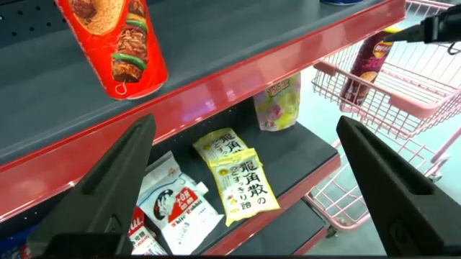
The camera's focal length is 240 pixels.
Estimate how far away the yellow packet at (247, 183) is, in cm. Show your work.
Physical size: about 12.1 cm
Edge pixels: (220, 193), (265, 177)
Size in the image = sqrt((265 - 220)^2 + (193 - 177)^2) = 48 px
Depth = focal length * physical size / size in the image = 240 * 12.1 / 48 = 60.5 cm
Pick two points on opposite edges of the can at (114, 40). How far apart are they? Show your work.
Physical size: about 6.2 cm
Edge pixels: (86, 56), (150, 21)
Size in the image = sqrt((150 - 86)^2 + (56 - 21)^2) = 73 px
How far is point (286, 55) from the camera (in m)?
0.293
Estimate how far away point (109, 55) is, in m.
0.198
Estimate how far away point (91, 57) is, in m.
0.203
